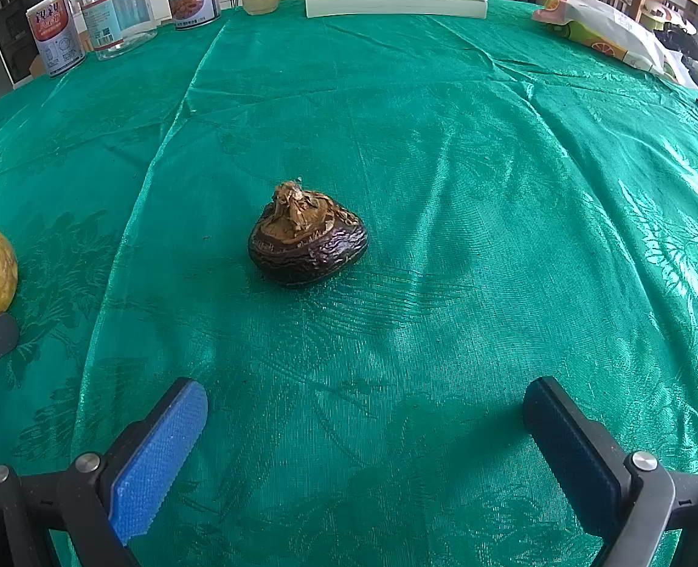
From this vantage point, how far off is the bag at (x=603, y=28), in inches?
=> 10.5 in
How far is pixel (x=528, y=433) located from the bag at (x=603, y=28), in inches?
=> 16.9 in
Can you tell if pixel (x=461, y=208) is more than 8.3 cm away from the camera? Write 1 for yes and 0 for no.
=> 1
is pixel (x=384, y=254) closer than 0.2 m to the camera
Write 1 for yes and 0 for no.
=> 1
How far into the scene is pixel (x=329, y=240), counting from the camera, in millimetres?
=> 119 mm
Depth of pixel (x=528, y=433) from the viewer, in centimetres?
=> 10.2 cm
